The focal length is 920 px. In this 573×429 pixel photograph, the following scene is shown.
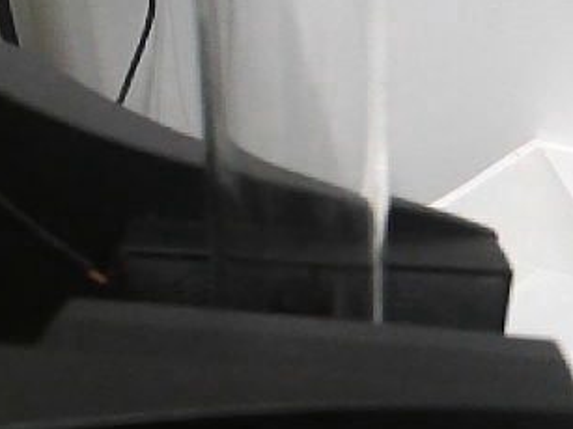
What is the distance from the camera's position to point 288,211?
95 millimetres

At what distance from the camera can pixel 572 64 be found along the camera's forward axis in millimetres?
704

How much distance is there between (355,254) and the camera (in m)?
0.096

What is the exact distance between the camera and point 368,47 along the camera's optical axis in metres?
0.094

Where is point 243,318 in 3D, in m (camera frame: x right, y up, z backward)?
(-0.004, -0.010, -0.084)

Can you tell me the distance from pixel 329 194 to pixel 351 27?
1.7 centimetres

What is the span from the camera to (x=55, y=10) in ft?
3.513

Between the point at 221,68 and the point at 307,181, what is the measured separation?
0.57 inches

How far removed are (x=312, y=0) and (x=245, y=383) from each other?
0.133 feet

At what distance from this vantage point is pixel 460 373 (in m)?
0.076

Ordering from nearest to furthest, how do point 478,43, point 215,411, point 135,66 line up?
point 215,411 → point 478,43 → point 135,66

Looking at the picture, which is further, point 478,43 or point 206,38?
point 478,43

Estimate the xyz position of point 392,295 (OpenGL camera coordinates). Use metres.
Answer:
(0.013, -0.010, -0.111)

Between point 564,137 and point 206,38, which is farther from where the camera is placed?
point 564,137

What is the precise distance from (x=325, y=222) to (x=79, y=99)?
2.47 inches

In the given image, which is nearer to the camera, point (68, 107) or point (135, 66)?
point (68, 107)

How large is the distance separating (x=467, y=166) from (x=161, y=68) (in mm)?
394

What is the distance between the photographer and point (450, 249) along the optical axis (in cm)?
11.7

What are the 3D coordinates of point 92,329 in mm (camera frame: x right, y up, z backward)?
(-17, -10, -80)

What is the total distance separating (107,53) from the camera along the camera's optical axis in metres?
1.074

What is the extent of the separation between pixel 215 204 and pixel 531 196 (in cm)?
65.7

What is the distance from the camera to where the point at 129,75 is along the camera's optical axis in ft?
3.396

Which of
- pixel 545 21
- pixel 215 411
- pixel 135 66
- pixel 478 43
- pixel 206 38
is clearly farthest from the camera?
pixel 135 66
